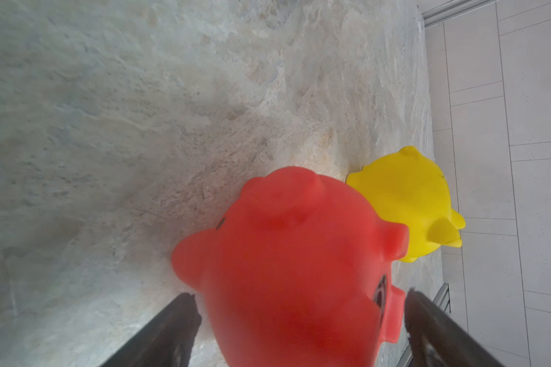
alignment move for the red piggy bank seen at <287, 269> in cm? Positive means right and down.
-0.6, -0.9
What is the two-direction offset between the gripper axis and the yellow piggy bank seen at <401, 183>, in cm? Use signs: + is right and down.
10.6, 5.4
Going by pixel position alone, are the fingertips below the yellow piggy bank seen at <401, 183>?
yes
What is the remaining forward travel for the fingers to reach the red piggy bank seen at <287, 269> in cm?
0.6
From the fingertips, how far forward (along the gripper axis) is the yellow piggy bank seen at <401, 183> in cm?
16.5
